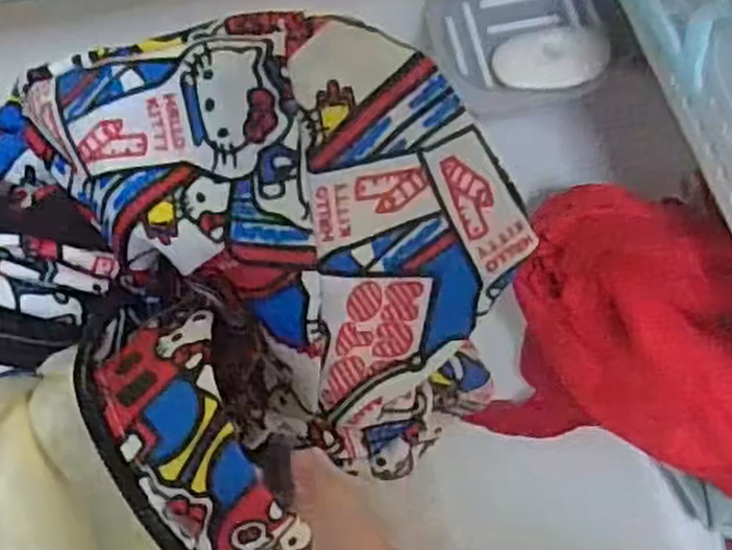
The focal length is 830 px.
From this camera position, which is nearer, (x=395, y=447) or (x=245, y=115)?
(x=245, y=115)

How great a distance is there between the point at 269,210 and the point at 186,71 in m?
0.040

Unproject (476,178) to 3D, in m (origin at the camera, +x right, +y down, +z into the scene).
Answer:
(0.027, -0.024, 0.219)

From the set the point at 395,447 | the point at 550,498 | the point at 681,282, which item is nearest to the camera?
the point at 395,447

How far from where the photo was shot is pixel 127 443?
0.616 ft

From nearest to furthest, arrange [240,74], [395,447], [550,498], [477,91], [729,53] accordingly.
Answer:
[240,74], [395,447], [729,53], [477,91], [550,498]

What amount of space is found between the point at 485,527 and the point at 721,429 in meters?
0.229

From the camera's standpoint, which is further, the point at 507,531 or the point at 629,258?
the point at 507,531

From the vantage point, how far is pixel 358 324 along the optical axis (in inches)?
8.46

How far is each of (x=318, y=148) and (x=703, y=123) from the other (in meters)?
0.319

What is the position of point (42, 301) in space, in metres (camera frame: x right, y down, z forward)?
(-0.094, 0.008, 0.234)

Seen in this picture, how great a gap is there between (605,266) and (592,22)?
0.572ft

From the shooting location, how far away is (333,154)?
0.212 m

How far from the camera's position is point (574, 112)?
66.8 centimetres

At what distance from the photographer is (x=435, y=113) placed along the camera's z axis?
0.705 ft

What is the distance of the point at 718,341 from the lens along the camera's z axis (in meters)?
0.523

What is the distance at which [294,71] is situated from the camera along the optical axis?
0.674 ft

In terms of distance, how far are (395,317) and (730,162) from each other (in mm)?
299

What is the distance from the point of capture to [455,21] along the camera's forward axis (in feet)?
1.941

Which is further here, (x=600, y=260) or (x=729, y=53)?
(x=600, y=260)

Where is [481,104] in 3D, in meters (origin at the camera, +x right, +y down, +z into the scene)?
(0.075, -0.111, 0.582)

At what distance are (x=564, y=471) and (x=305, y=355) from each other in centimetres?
48.0

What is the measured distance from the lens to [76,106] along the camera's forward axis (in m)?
0.218
